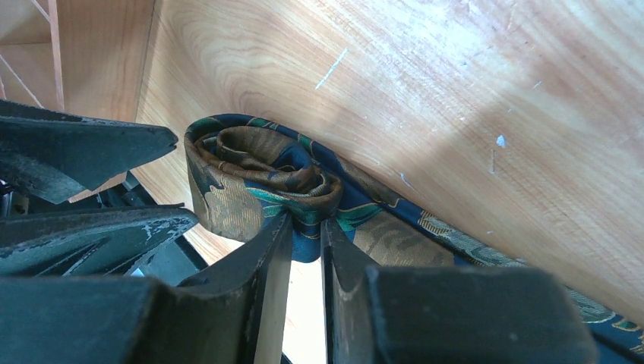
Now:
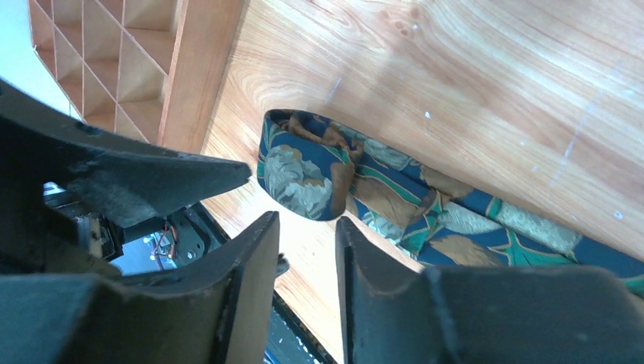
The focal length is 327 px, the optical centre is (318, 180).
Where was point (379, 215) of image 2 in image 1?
hidden
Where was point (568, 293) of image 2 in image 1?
on the gripper
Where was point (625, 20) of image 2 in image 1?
out of view
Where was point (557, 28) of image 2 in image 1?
out of view
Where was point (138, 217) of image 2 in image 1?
moved
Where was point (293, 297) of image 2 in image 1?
hidden
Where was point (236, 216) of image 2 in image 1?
hidden
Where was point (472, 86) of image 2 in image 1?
[613, 109]
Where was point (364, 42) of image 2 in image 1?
out of view
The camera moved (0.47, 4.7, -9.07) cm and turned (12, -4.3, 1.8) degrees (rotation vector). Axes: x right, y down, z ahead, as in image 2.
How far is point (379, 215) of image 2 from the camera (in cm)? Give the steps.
Same point in image 1: hidden, so can't triangulate
Estimated depth ~ 22.3 cm
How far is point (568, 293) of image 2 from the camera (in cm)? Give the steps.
Same point in image 1: it moves with the camera, so can't triangulate
Estimated depth ~ 3.2 cm
